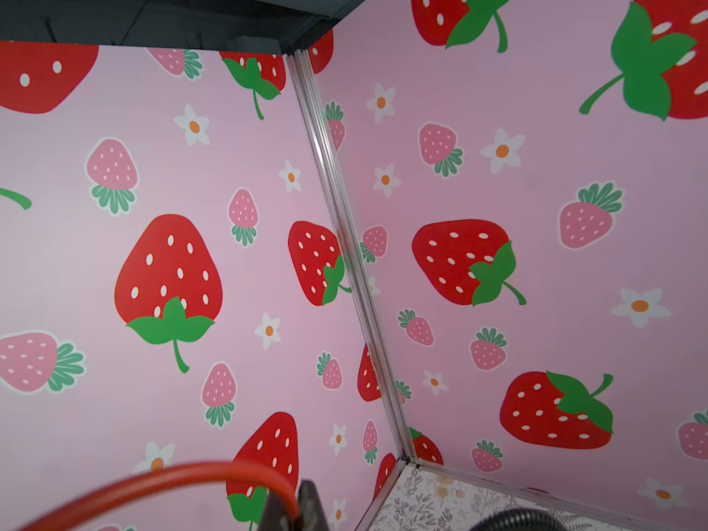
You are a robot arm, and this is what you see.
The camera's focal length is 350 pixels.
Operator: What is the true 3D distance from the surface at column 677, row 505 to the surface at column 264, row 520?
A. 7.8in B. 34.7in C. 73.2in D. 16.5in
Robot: B
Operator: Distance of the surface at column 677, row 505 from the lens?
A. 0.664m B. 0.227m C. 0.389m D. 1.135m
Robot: A
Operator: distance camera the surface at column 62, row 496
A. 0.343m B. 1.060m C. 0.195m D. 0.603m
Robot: A
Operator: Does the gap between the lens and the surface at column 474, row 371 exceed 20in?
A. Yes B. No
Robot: A
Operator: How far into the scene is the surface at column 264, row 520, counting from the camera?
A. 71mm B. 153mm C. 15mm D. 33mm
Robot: A
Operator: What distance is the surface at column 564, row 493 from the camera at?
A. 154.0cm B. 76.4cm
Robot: B
